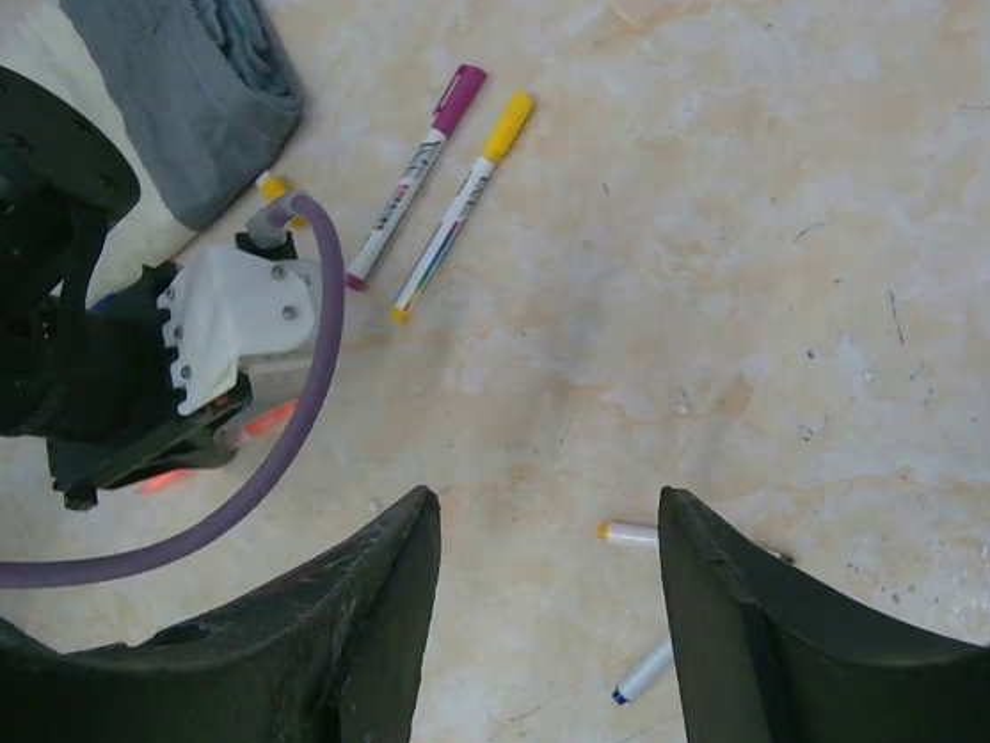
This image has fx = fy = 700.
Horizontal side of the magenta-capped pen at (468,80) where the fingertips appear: right
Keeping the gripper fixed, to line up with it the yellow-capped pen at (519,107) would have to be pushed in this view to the right.
